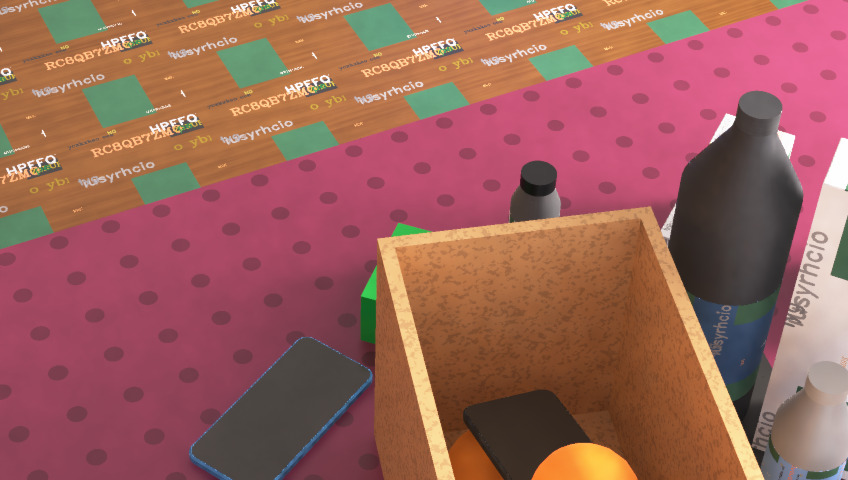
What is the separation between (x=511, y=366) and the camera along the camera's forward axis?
1.305m

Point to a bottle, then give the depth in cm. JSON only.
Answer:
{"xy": [737, 238], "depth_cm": 119.8}

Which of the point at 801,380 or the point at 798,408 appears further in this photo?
the point at 801,380

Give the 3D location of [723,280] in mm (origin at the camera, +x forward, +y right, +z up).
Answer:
(1229, 217, -29)

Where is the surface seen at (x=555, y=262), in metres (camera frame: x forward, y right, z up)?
(1.231, 0.095, -0.016)

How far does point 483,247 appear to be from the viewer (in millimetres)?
1204

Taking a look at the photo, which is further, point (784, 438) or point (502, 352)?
point (502, 352)

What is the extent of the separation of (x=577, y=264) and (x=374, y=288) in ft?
0.705

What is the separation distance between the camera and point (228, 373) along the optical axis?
54.67 inches

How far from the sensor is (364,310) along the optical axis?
139.1 centimetres

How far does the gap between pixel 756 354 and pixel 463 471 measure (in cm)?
25.0

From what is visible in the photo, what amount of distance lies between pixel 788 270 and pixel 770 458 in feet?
0.986

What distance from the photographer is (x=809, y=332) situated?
1.242 meters

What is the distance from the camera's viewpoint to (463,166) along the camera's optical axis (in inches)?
61.93

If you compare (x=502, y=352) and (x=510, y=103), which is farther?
(x=510, y=103)

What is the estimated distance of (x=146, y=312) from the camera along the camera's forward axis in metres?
1.433

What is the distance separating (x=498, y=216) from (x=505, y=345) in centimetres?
26.2

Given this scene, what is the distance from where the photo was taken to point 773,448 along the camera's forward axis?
1.222m
